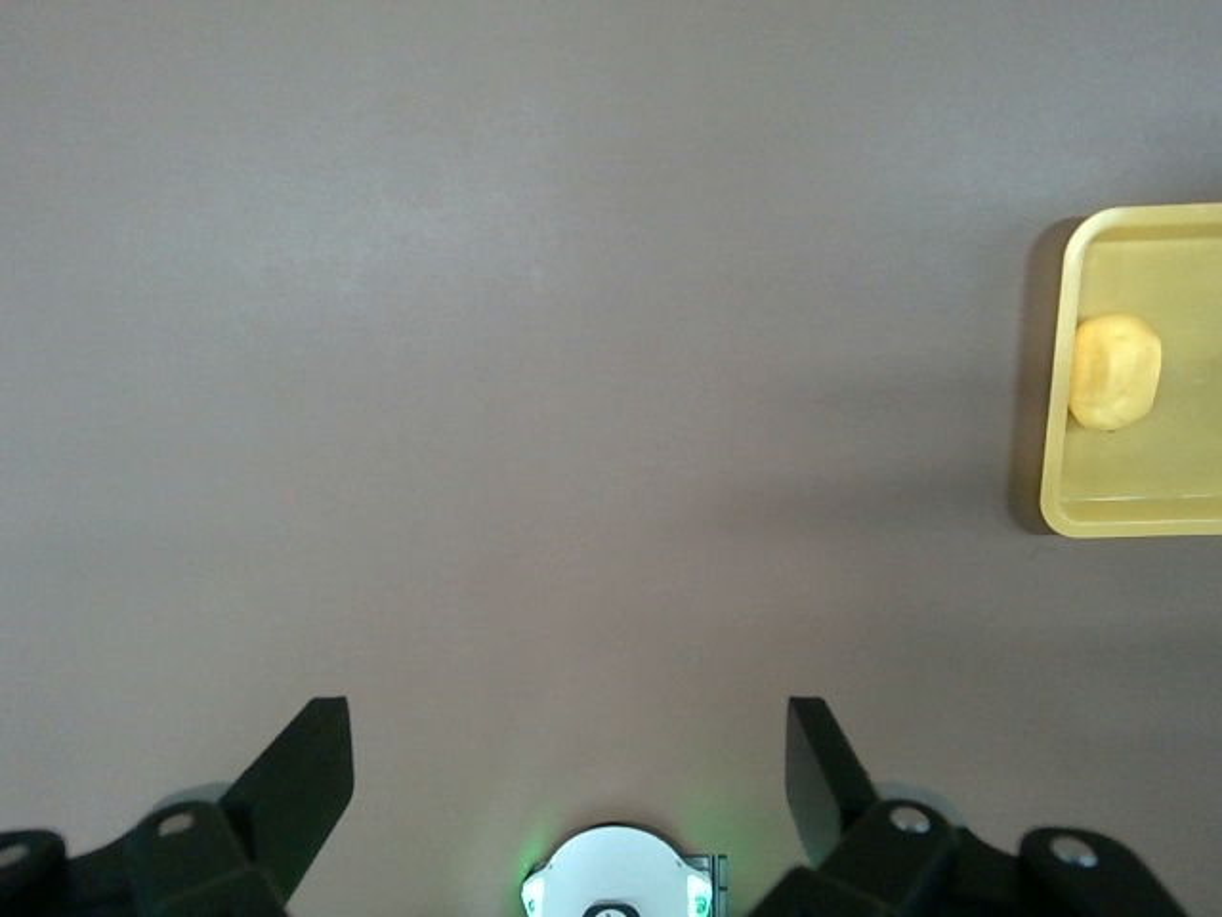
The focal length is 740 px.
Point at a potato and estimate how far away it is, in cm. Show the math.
Pixel: (1117, 348)
Opposite edges: (1110, 428), (1121, 314)
Apparent size = √((1121 − 1110)² + (428 − 314)²) = 115 px
Real size ≈ 8.9 cm
Distance = focal length × real size / apparent size = 740 × 8.9 / 115 = 57.3 cm
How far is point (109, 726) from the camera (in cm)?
71.8
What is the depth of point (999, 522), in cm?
63.3
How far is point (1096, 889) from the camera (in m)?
0.089
